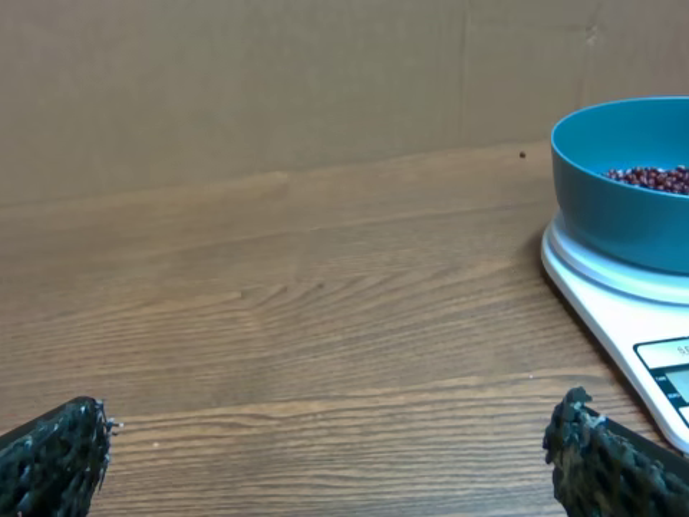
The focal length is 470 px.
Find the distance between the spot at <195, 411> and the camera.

The distance between the lens and the spot at <195, 411> is 29.1 centimetres.

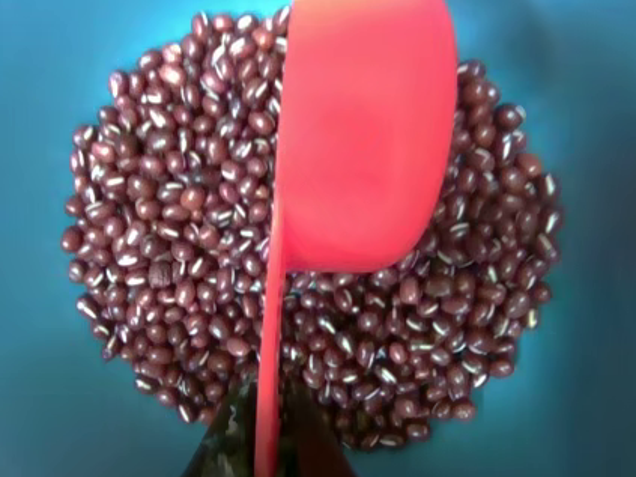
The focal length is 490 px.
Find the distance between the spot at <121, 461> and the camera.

The distance between the lens and the spot at <121, 461> is 12.8 centimetres.

